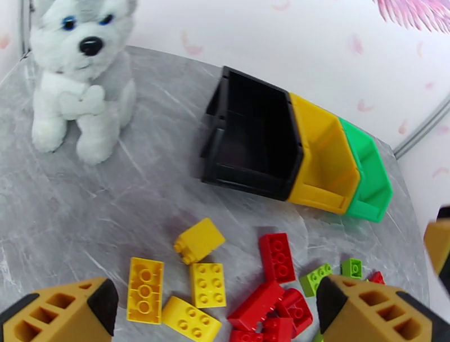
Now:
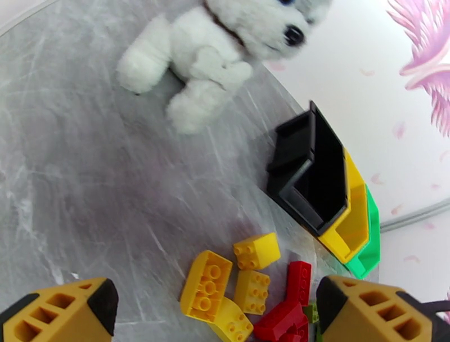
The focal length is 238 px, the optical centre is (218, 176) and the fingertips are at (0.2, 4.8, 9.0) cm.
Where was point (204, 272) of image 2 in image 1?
[134, 278]
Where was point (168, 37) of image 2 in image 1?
[43, 101]
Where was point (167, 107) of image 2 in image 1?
[76, 149]
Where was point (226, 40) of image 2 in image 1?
[69, 80]
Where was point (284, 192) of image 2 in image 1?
[211, 171]
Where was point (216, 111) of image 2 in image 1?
[105, 133]
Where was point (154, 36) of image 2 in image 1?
[38, 105]
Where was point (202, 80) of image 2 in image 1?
[78, 117]
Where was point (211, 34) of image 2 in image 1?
[59, 83]
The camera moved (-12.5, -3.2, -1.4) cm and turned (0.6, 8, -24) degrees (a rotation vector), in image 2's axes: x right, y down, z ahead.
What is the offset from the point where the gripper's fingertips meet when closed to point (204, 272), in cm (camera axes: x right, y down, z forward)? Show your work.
Match in image 1: (134, 278)
Lens distortion: too large to triangulate
Depth by eye ≈ 20.0 cm
Right of the camera ≈ -1.2 cm
Down from the camera ≈ 8.6 cm
From the fingertips = (right, down, depth) - fingertips = (-1.2, 8.6, 20.0) - (0.2, 4.8, 9.0) = (-1.4, 3.8, 11.0) cm
Would the fingertips close on that exact spot? no
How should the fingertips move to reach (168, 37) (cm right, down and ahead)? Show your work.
Match in image 1: (43, 101)
Lens distortion: too large to triangulate
Depth by eye ≈ 18.9 cm
Right of the camera ≈ -4.6 cm
Down from the camera ≈ -12.9 cm
From the fingertips = (right, down, depth) - fingertips = (-4.6, -12.9, 18.9) - (0.2, 4.8, 9.0) = (-4.8, -17.7, 9.9) cm
Would the fingertips close on that exact spot? no
